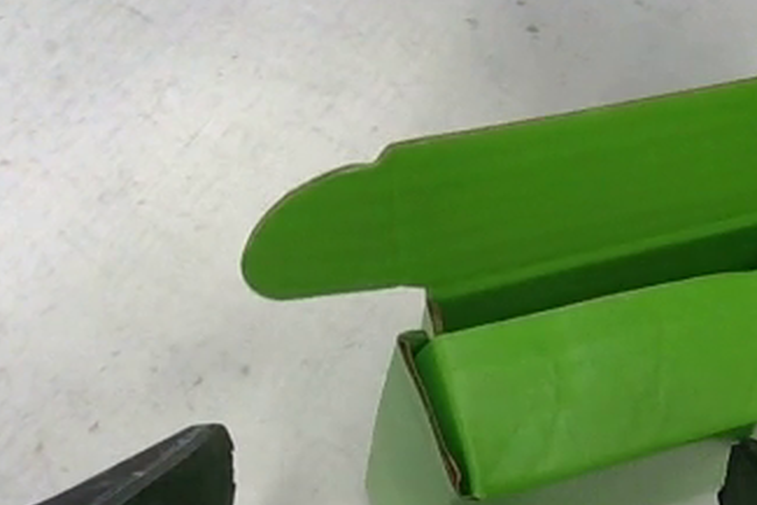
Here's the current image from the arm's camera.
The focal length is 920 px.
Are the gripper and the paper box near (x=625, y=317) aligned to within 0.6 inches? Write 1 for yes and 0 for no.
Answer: 0
